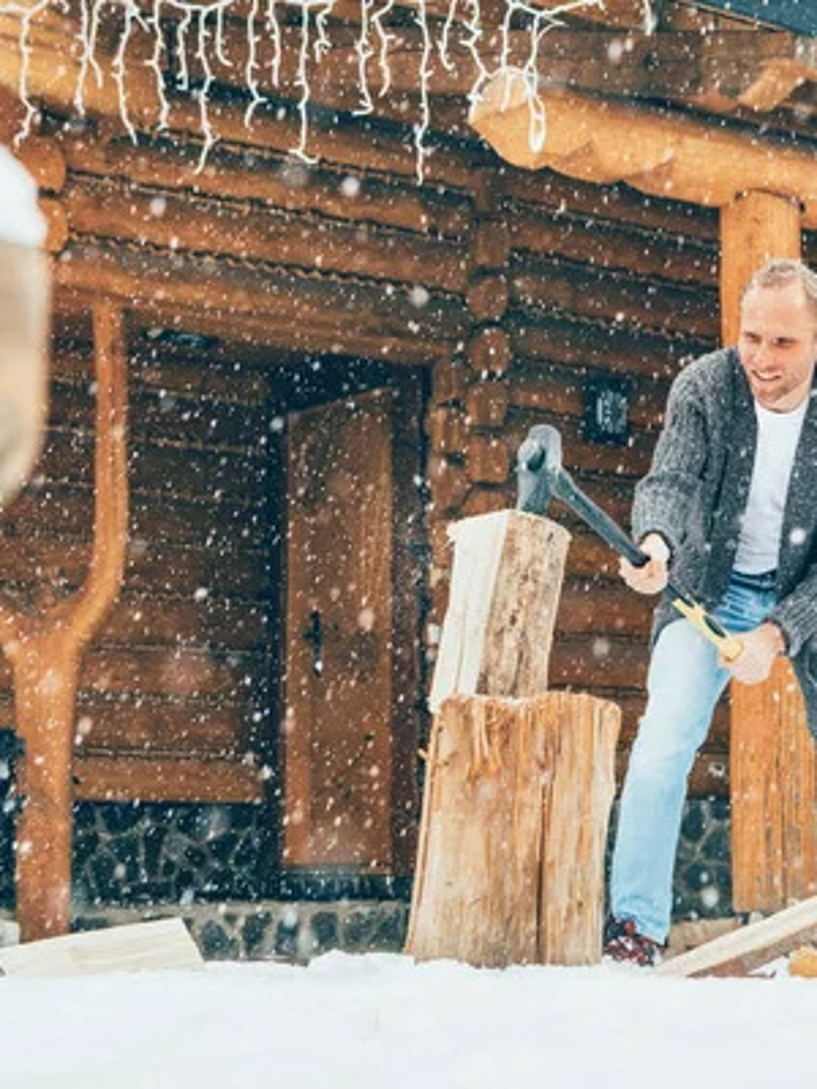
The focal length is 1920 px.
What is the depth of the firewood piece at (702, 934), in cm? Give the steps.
Edges: (667, 950), (742, 917)
Physical size ≈ 30.5 cm
Size in pixels = √((742 − 667)² + (950 − 917)²) = 82 px
Distance = focal length × physical size ÷ size in pixels = 1920 × 30.5 ÷ 82 = 714.1 cm
